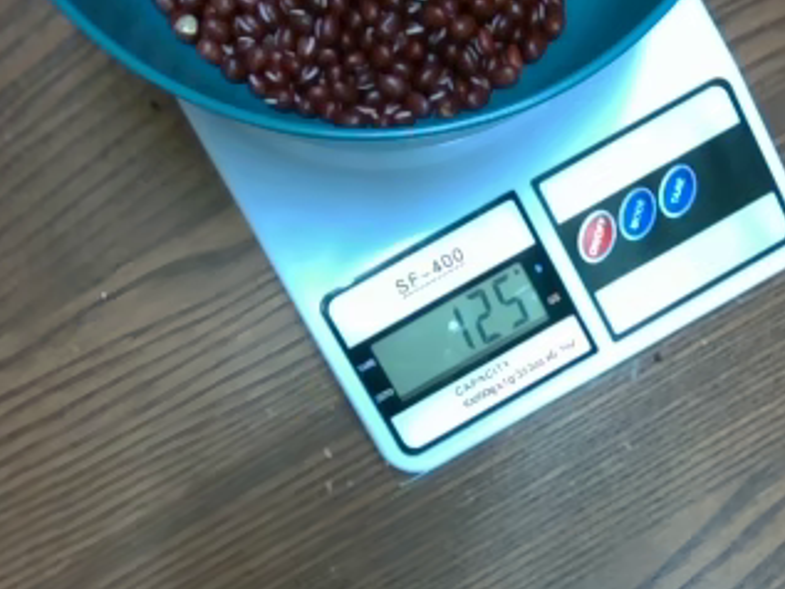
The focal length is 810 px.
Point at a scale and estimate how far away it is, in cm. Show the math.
Location: (498, 253)
Opposite edges: (293, 295), (728, 54)
Span in the image = sqrt((728 - 293)^2 + (295 - 54)^2) = 497 px
True span ≈ 15.0 cm
Distance from the camera = focal length * true span / span in the image = 810 * 15.0 / 497 = 24.4 cm
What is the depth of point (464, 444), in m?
0.247
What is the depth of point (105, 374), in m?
0.256
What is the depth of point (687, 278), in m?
0.249
